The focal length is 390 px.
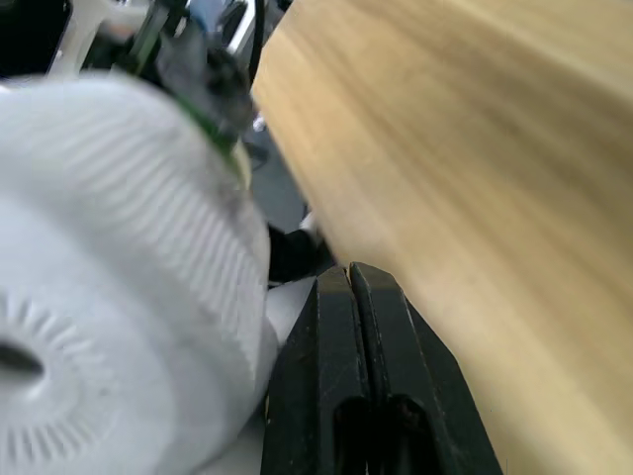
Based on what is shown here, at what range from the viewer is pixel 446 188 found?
0.307 metres

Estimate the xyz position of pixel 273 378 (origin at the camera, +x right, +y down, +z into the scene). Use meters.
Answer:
(-0.007, 0.022, 0.062)

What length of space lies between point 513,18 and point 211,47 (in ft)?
0.951

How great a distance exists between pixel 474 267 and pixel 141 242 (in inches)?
9.91

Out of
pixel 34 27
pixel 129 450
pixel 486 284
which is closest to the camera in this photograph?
pixel 129 450

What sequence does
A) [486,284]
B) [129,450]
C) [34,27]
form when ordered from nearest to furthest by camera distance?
[129,450] → [34,27] → [486,284]

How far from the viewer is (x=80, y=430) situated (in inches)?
2.60

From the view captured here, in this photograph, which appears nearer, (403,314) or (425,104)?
(403,314)

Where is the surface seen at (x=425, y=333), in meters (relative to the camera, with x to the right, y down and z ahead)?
(0.019, 0.017, 0.069)

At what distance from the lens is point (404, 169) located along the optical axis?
337mm

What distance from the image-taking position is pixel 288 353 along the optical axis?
0.213ft

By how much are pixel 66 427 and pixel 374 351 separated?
0.055 meters

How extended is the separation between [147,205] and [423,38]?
370 millimetres

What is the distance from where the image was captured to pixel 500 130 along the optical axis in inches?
11.65

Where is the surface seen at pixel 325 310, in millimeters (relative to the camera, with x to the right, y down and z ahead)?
(1, 13, 70)

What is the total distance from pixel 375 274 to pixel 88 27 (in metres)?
0.133

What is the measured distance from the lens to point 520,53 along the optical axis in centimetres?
30.4

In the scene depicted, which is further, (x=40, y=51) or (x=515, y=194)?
(x=515, y=194)

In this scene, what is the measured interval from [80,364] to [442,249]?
0.267 m

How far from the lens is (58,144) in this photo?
0.074m

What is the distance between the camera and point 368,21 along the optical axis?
16.47 inches

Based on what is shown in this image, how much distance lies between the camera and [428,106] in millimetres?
343

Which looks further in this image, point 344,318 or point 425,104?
point 425,104
